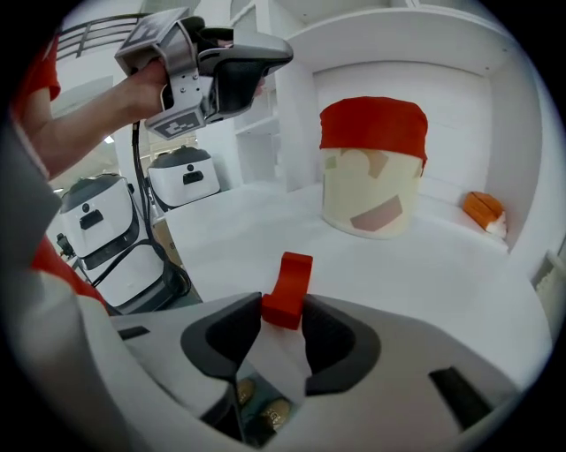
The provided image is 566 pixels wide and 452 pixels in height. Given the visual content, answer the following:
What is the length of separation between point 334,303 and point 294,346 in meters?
0.048

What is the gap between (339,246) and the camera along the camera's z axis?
0.183 metres

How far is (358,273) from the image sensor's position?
13.8 cm

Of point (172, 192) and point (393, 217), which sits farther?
point (172, 192)

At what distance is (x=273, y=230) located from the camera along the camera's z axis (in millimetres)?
238

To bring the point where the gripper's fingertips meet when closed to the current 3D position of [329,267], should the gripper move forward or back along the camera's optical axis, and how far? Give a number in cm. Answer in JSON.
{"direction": "forward", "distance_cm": 4.5}

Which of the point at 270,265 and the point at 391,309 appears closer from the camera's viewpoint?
the point at 391,309

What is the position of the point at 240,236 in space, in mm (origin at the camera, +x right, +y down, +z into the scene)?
(-79, 21, 232)

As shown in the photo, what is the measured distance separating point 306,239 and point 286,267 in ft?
0.294

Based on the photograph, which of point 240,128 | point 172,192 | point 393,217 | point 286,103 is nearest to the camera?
point 393,217

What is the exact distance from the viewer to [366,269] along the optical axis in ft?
0.457

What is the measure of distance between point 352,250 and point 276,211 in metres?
0.191

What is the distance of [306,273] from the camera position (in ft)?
0.400

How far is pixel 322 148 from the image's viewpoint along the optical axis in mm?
203

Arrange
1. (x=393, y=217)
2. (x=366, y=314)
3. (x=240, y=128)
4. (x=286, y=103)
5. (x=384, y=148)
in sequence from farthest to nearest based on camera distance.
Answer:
(x=240, y=128) > (x=286, y=103) > (x=393, y=217) > (x=384, y=148) > (x=366, y=314)

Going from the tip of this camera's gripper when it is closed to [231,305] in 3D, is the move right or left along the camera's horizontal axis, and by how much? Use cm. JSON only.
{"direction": "left", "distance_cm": 2.8}

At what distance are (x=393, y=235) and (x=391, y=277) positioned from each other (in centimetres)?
8.7

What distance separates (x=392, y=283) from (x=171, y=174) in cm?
118.2

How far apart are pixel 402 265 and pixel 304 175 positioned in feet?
1.400

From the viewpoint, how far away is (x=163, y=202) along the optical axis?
78.2cm

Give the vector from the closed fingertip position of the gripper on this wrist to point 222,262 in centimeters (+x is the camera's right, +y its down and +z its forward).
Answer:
(-8.0, 0.1, 6.8)

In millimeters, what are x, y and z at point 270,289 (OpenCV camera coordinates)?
(-15, 69, 133)

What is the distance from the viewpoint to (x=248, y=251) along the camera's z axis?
0.193 meters

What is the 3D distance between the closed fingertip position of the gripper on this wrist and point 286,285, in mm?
17

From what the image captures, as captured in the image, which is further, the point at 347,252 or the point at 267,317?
the point at 347,252

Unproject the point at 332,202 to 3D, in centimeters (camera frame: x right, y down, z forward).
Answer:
(8.0, -3.7, 21.2)

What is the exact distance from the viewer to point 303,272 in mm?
122
